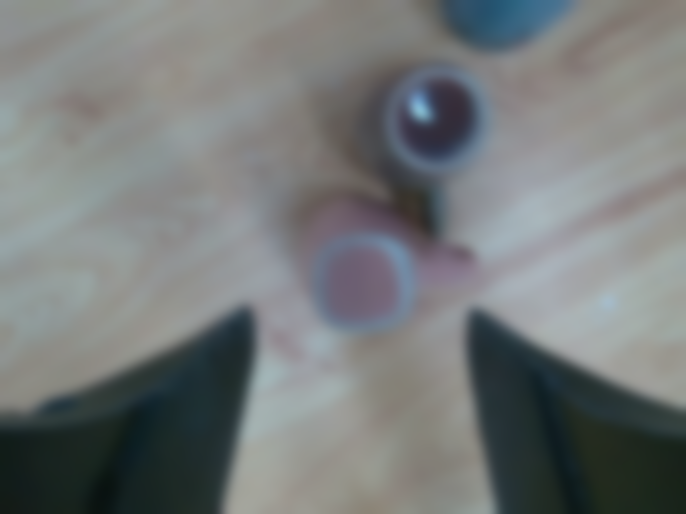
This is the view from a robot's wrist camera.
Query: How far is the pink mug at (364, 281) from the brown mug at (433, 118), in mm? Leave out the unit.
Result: 73
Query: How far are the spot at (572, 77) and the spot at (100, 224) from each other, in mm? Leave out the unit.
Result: 293
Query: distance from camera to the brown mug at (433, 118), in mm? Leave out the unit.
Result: 187
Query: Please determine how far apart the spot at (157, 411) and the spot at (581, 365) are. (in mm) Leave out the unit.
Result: 295
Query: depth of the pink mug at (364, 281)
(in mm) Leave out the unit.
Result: 197
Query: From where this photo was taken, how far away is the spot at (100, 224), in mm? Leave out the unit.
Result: 283
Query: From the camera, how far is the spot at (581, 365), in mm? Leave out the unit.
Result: 299
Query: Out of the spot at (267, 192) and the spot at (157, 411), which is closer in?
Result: spot at (157, 411)
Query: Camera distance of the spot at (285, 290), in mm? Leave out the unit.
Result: 291
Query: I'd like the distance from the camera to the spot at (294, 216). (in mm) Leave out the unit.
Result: 282
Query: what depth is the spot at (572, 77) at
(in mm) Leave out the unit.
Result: 264
